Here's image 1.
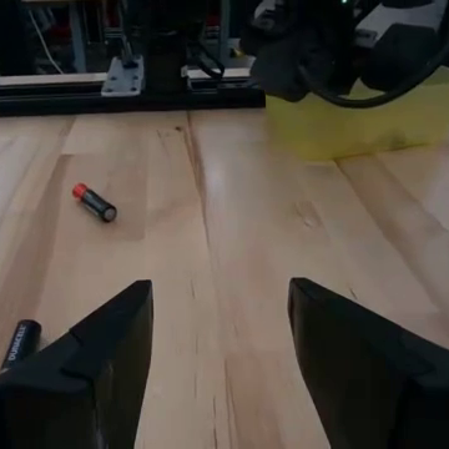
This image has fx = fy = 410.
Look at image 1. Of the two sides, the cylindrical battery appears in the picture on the left.
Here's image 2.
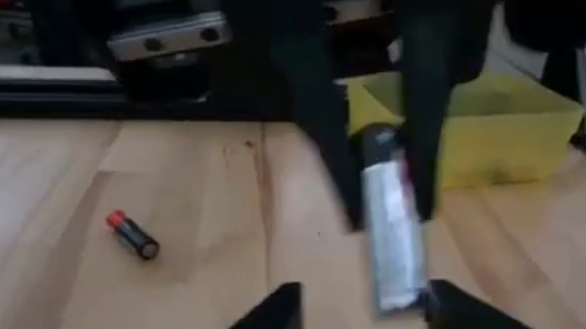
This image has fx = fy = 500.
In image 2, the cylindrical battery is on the right.
